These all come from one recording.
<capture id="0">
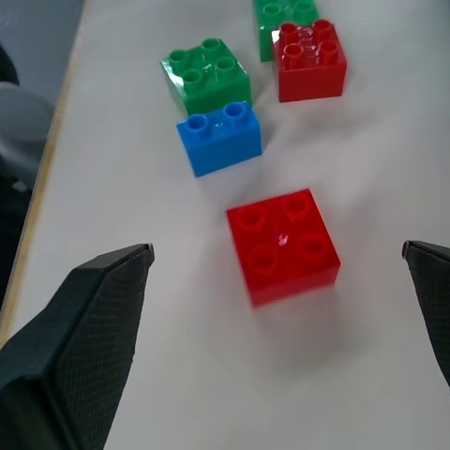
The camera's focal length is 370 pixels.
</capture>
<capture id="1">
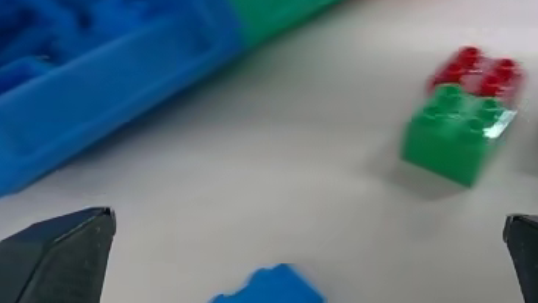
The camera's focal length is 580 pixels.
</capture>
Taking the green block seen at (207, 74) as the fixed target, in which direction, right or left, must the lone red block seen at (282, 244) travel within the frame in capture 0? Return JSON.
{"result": "left"}

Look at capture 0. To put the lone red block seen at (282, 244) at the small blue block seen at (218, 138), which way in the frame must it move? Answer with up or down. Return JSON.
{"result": "up"}

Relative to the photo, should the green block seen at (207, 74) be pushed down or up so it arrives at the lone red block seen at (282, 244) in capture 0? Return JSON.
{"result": "down"}

